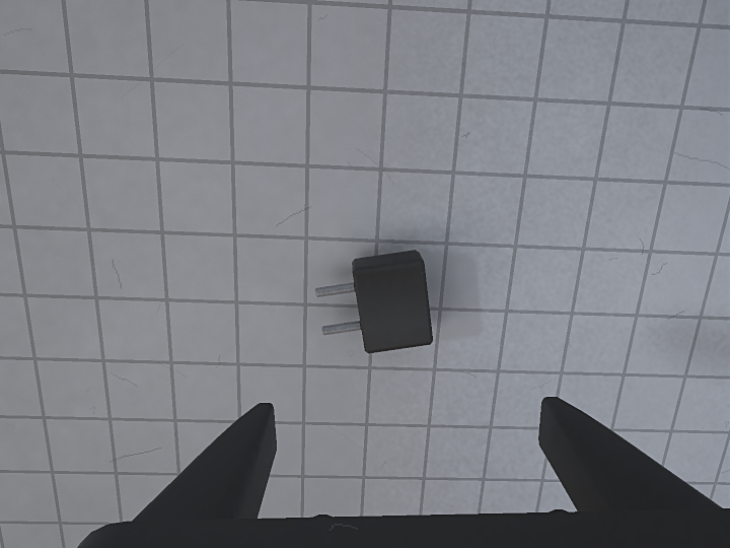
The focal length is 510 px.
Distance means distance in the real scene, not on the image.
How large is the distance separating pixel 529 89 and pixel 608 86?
35 mm

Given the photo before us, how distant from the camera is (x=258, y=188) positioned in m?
0.23

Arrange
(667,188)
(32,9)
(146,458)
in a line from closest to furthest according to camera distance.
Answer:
1. (32,9)
2. (667,188)
3. (146,458)

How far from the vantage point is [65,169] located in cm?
22.4

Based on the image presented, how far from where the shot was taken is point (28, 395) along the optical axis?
255 mm

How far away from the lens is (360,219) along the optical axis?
23.5cm

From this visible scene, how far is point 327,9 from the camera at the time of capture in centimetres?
20.9

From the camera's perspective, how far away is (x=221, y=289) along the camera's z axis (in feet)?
0.80

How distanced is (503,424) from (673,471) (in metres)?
0.10

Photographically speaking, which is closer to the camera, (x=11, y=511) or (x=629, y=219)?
(x=629, y=219)

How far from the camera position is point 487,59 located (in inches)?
8.53

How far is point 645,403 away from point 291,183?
0.21 meters

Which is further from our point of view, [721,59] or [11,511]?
[11,511]

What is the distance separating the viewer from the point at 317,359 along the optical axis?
0.26 metres

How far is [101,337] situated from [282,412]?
9.5 centimetres

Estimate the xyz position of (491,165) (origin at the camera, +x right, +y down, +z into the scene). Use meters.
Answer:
(0.057, -0.048, 0.230)

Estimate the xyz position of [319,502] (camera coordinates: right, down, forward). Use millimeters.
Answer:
(-25, 125, 280)
